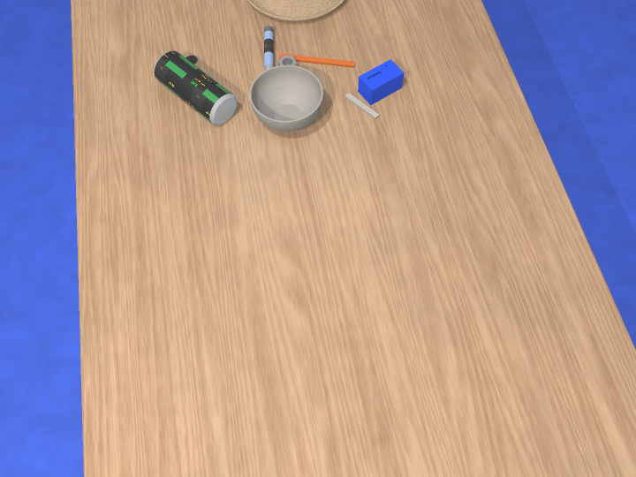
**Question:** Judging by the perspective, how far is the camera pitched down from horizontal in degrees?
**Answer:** approximately 61 degrees

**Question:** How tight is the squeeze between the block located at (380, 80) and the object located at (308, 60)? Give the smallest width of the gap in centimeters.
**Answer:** approximately 4.3 centimeters

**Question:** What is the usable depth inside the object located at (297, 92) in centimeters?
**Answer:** approximately 5.0 centimeters

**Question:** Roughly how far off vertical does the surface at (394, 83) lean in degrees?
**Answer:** approximately 1 degree

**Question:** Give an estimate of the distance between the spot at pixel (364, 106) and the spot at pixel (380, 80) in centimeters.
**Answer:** approximately 4.5 centimeters

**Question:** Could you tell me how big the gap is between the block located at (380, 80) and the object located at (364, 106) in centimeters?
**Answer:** approximately 0.7 centimeters

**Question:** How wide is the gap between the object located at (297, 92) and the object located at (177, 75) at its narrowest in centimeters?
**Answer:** approximately 2.4 centimeters

